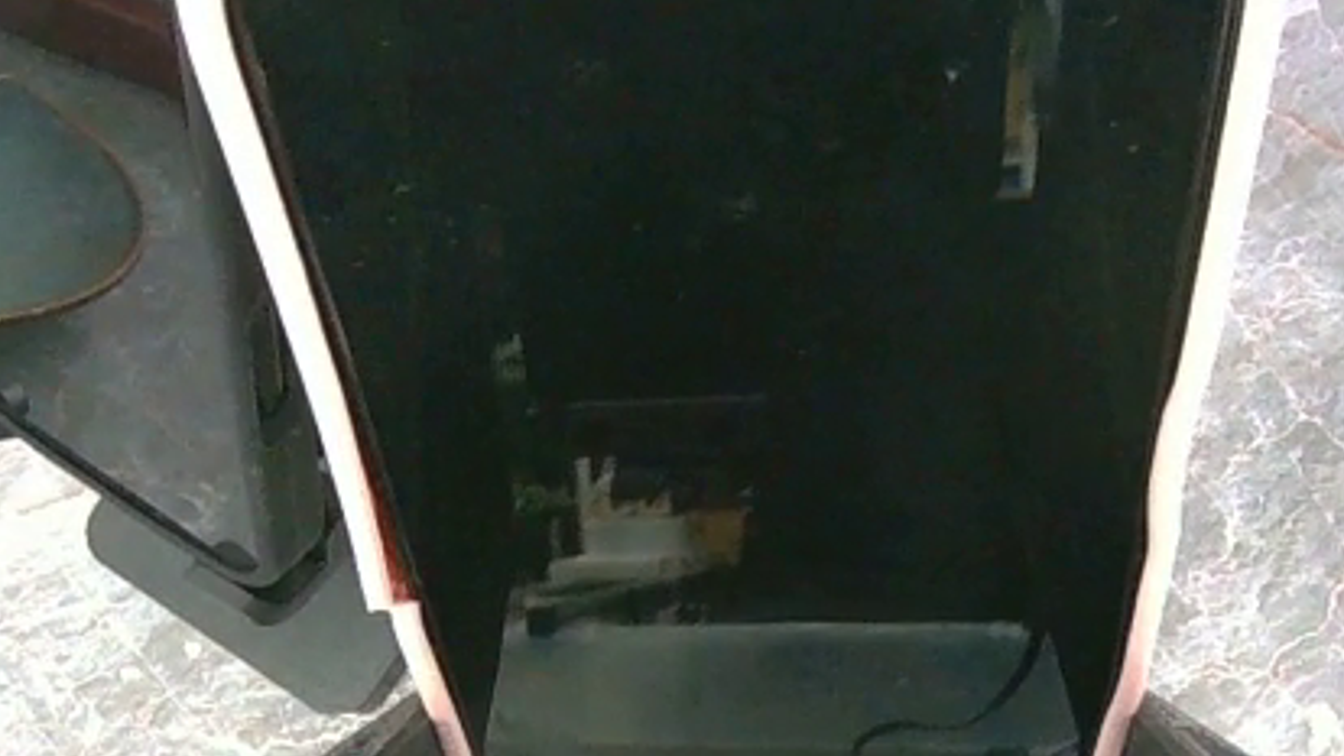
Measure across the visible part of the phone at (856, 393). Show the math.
Physical size: about 7.6 cm
Edge pixels: (314, 391), (1200, 395)
Size in pixels = sqrt((1200 - 314)^2 + (395 - 391)^2) = 886 px
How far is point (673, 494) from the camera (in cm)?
11.7
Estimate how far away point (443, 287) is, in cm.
10.3
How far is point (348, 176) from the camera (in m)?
0.096
